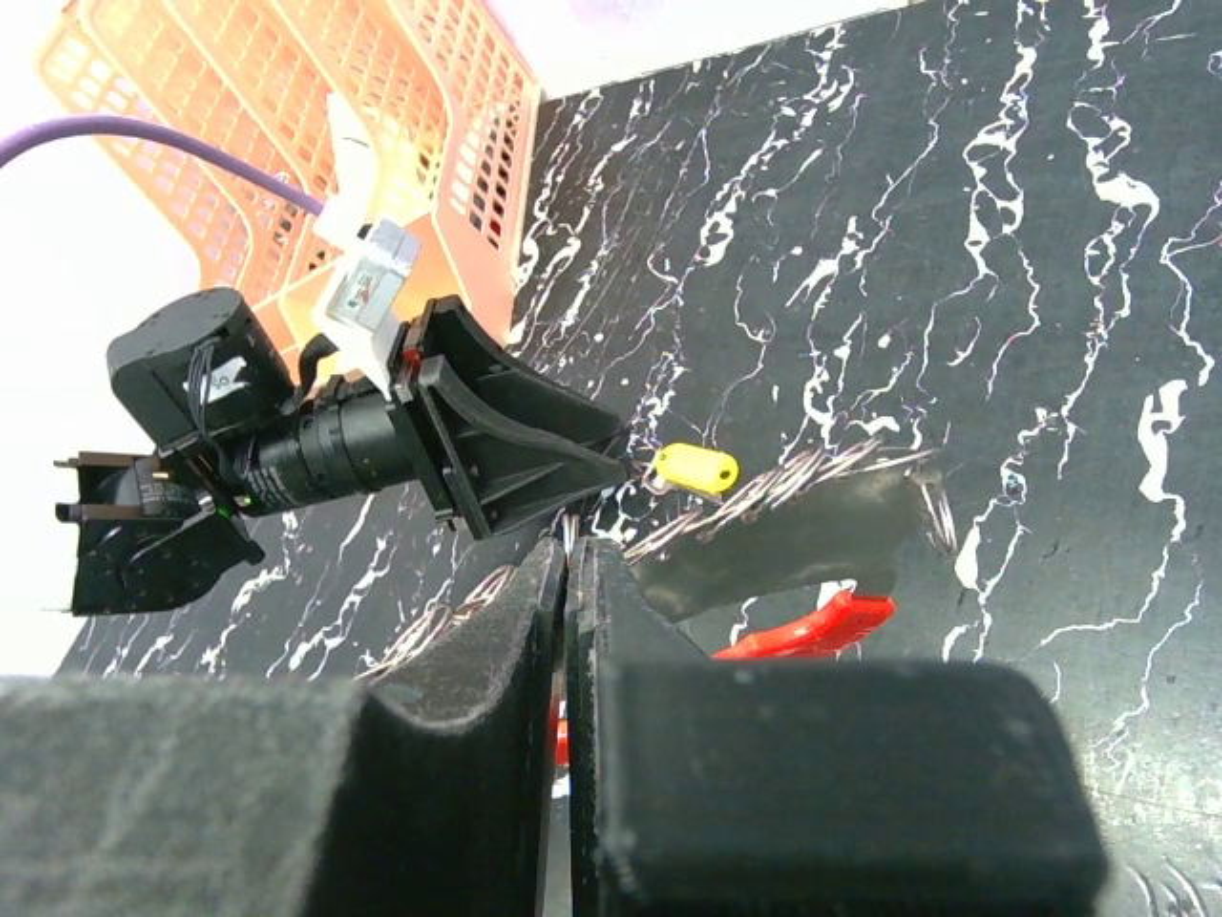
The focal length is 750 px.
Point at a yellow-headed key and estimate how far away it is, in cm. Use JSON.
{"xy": [701, 469], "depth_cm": 39.0}
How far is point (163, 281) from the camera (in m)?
0.762
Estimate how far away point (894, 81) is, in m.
0.452
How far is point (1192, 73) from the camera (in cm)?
34.8
